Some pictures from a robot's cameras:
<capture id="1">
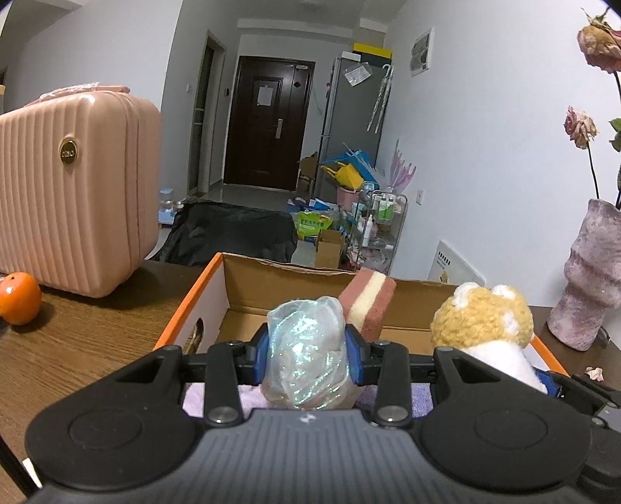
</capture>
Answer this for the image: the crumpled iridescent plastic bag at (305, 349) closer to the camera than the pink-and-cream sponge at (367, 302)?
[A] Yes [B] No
[A]
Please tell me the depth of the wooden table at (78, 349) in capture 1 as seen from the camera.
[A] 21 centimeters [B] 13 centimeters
[A]
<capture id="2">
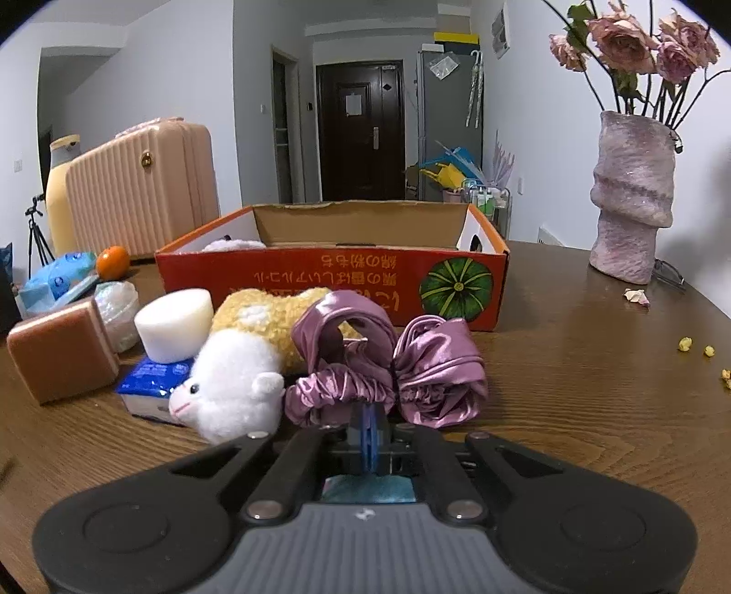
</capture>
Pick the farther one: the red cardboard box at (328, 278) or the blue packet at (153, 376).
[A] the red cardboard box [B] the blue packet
[A]
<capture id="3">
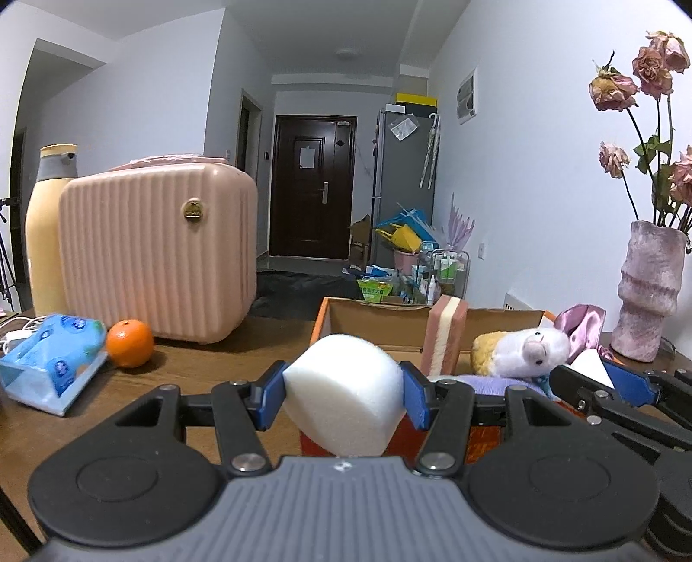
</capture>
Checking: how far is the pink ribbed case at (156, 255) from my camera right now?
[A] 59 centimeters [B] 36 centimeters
[B]
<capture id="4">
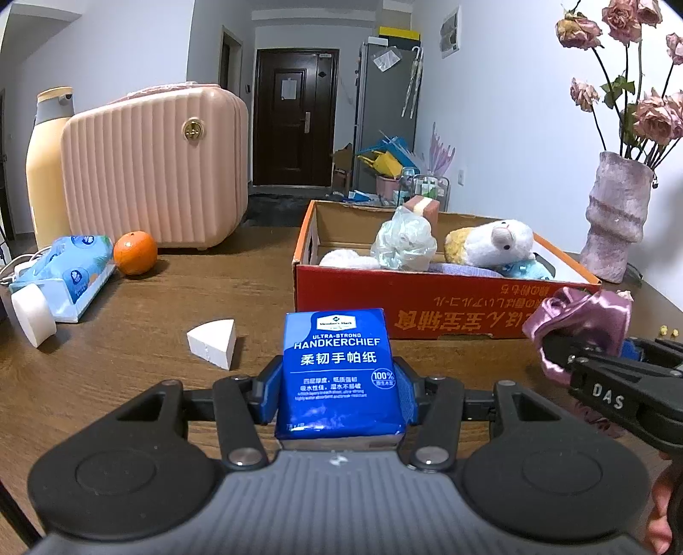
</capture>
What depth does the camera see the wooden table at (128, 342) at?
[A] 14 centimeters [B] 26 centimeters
[B]
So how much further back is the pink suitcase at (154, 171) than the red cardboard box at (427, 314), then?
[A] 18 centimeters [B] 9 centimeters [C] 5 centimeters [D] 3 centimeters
[B]
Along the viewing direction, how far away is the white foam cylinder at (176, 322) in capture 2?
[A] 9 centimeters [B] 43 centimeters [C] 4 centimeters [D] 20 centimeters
[D]
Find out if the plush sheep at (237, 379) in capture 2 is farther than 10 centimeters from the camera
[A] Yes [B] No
[A]
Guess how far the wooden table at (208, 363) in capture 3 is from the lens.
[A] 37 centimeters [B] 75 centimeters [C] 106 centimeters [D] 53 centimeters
[A]
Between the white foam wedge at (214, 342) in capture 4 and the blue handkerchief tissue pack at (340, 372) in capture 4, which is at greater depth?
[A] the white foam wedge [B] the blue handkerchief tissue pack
[A]
